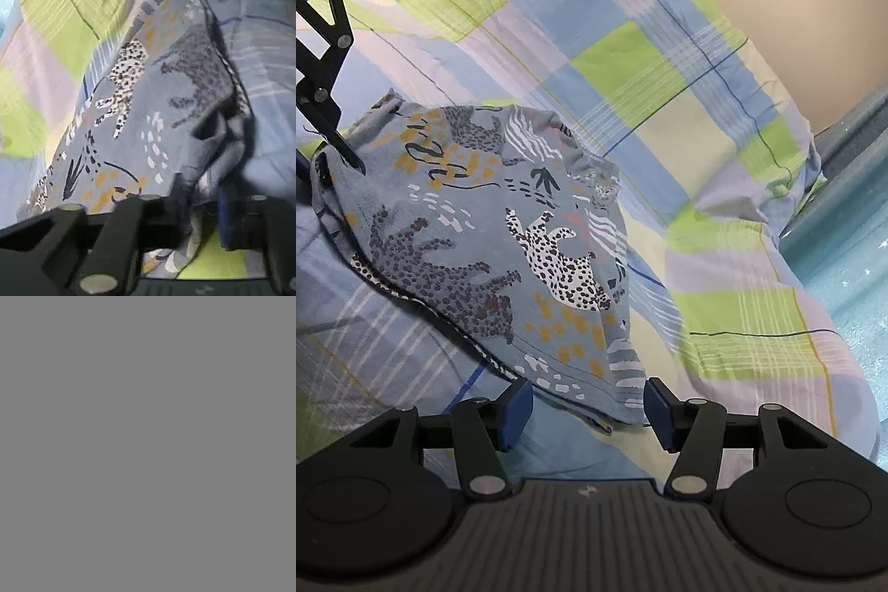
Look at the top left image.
Q: Depth of the spot at column 46, row 157 from the viewer? I need it in centimeters. Tell me briefly.
A: 58.6cm from the camera.
Q: Depth of the spot at column 174, row 241 from the viewer? I need it in centimeters. Tell me briefly.
A: 10.0cm from the camera.
Q: Depth of the spot at column 294, row 72 from the viewer? I need it in centimeters. Tell me briefly.
A: 19.4cm from the camera.
Q: Depth of the spot at column 183, row 108 from the viewer? I need it in centimeters. Tell me briefly.
A: 18.1cm from the camera.
Q: Depth of the spot at column 66, row 213 from the viewer? I need it in centimeters. Tell me briefly.
A: 9.3cm from the camera.
Q: Depth of the spot at column 9, row 255 from the viewer? I need it in centimeters. Tell me briefly.
A: 7.3cm from the camera.
